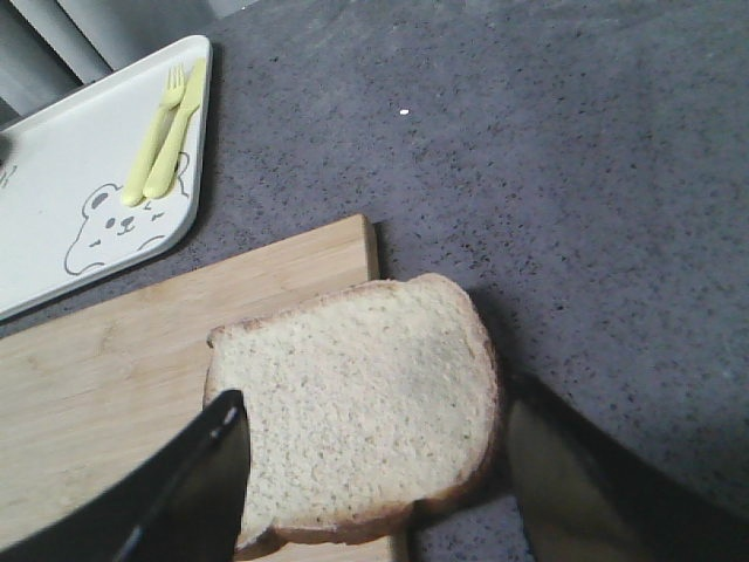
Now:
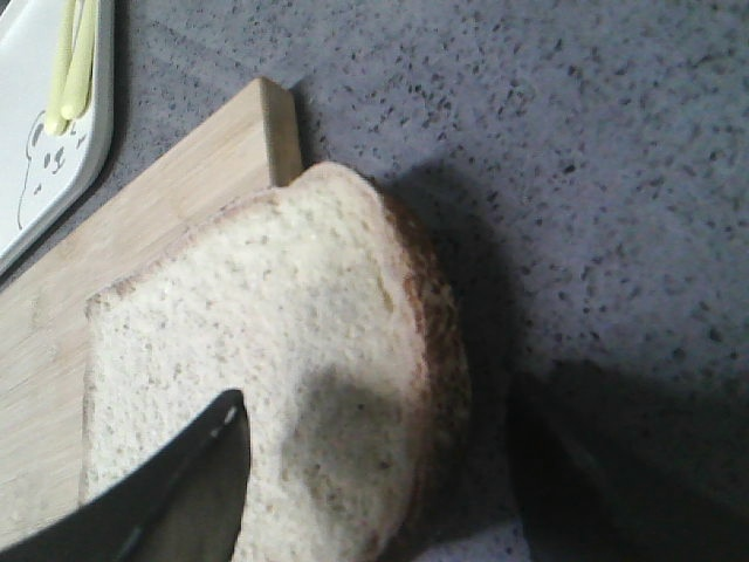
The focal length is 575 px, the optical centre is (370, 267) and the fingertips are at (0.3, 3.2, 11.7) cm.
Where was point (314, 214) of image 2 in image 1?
[422, 300]
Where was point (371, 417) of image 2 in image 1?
[459, 411]
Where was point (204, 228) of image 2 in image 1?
[334, 296]
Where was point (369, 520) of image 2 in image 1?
[456, 465]
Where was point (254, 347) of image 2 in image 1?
[373, 370]
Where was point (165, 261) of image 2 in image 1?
[296, 312]
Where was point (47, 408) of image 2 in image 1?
[116, 413]
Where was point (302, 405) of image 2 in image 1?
[411, 404]
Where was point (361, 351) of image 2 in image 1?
[453, 376]
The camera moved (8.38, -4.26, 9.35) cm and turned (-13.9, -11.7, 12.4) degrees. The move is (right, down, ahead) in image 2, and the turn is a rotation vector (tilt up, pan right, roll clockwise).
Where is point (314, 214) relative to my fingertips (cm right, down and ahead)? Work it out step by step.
In image 1: (422, 300)
Lens distortion: small
Without the rotation = (422, 300) rotated by (13.9, 11.7, -12.4) degrees = (537, 132)
Disparity in x = 537 - 314 = 223 px
Pixels from centre = 537 - 370 = 167 px
Depth = (focal length * move right - pixels from centre * move ahead) / disparity = (575 * 8.38 - 167 * 9.35) / 223 = (4818.5 - 1561.45) / 223 = 3257.05 / 223 = 14.6 cm
Right of the camera = (x - centre x) * depth / focal length = (314 - 370) * 14.6 / 575 = -1.4 cm
Down from the camera = (y - centre y) * depth / focal length = (214 - 267) * 14.6 / 575 = -1.3 cm
From the fingertips = (right, down, depth) - fingertips = (-1.4, -1.3, 14.6) - (0.3, 3.2, 11.7) = (-1.7, -4.5, 2.9) cm
Between the fingers? no
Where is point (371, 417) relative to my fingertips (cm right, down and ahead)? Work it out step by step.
In image 1: (459, 411)
Lens distortion: small
Without the rotation = (459, 411) rotated by (13.9, 11.7, -12.4) degrees = (596, 237)
Disparity in x = 596 - 371 = 225 px
Pixels from centre = 596 - 370 = 226 px
Depth = (focal length * move right - pixels from centre * move ahead) / disparity = (575 * 8.38 - 226 * 9.35) / 225 = (4818.5 - 2113.1) / 225 = 2705.4 / 225 = 12.0 cm
Right of the camera = (x - centre x) * depth / focal length = (371 - 370) * 12.0 / 575 = 0.0 cm
Down from the camera = (y - centre y) * depth / focal length = (417 - 267) * 12.0 / 575 = 3.1 cm
From the fingertips = (right, down, depth) - fingertips = (0.0, 3.1, 12.0) - (0.3, 3.2, 11.7) = (-0.3, -0.1, 0.3) cm
Between the fingers? yes
